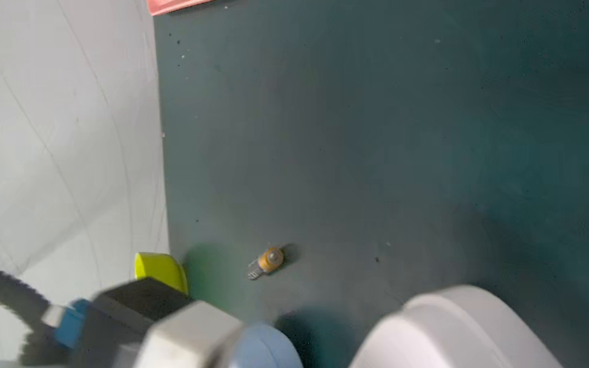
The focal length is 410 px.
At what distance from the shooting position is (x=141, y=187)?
0.658 m

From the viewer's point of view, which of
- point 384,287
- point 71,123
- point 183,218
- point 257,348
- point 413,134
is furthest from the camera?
point 71,123

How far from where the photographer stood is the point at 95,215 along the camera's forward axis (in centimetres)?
63.5

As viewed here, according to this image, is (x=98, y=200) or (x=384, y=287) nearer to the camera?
(x=384, y=287)

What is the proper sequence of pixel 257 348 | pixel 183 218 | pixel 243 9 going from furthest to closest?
pixel 183 218 → pixel 243 9 → pixel 257 348

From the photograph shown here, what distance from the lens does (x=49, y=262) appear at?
2.035 ft

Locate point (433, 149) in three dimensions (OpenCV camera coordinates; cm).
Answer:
(5.9, -1.3, 16.2)

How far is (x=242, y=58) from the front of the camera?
0.336m

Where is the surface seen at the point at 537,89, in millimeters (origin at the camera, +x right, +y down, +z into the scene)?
(80, -29, 122)

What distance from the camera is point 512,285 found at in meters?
0.133

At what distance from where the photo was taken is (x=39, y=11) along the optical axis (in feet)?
1.900

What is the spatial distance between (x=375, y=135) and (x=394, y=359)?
3.87 inches

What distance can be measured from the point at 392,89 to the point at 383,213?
0.180 ft

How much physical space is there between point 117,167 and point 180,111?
17.1cm

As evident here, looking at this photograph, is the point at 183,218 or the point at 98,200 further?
the point at 98,200

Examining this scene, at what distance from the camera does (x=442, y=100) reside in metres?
0.157

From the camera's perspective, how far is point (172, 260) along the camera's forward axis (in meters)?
0.592

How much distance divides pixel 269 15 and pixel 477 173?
0.655 ft

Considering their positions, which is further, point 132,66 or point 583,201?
point 132,66

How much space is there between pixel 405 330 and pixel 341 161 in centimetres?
10.8

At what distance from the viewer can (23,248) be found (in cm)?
60.6

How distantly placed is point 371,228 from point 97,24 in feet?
1.823

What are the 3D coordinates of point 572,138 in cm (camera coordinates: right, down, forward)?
(8.5, -1.3, 11.2)
